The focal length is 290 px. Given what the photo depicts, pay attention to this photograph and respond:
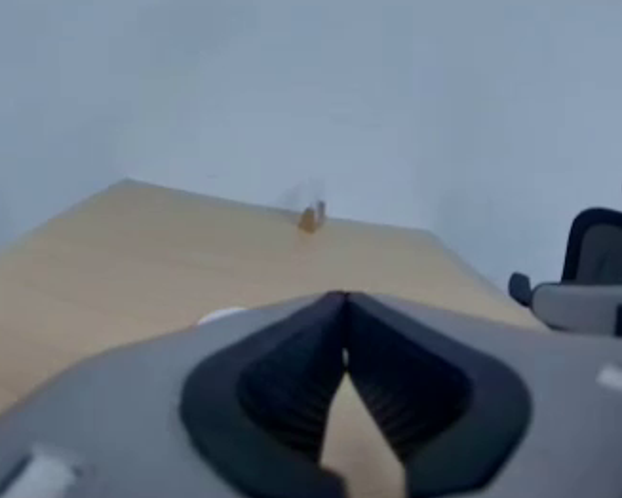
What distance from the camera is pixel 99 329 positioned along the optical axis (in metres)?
0.34

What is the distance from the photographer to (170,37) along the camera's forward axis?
1.981ft

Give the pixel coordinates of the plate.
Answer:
(225, 318)

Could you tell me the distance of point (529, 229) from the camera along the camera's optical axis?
3.489ft

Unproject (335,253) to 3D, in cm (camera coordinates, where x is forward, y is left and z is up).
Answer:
(68.8, -5.8, -1.2)

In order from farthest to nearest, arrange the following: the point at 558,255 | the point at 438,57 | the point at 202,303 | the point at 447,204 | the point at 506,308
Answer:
the point at 558,255 > the point at 447,204 > the point at 438,57 > the point at 506,308 > the point at 202,303

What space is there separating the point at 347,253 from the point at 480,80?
0.74 metres

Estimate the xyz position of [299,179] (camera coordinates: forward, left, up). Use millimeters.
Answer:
(836, 35, 203)

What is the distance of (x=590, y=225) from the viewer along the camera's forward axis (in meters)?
0.55

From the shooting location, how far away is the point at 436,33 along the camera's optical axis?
0.67 m

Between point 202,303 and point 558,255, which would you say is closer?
point 202,303

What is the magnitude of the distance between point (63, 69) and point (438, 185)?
1266mm

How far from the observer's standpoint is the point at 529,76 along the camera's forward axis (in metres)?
0.77

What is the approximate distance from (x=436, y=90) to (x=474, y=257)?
2.202ft

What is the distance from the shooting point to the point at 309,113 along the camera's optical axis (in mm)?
750

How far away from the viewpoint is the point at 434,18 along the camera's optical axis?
0.65 m

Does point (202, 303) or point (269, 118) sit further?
point (269, 118)

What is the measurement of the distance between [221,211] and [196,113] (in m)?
0.29
